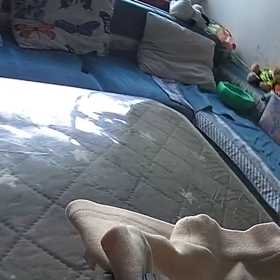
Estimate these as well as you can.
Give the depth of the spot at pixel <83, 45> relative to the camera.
5.9 feet.
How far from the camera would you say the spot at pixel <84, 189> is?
1.0 feet.
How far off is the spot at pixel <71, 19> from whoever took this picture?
5.7 feet.
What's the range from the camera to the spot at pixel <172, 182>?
1.3 feet.
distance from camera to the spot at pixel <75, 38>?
5.8 feet.
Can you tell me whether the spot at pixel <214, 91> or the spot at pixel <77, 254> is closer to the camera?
The spot at pixel <77, 254>.
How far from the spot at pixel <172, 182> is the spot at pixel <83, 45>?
5.2 feet.
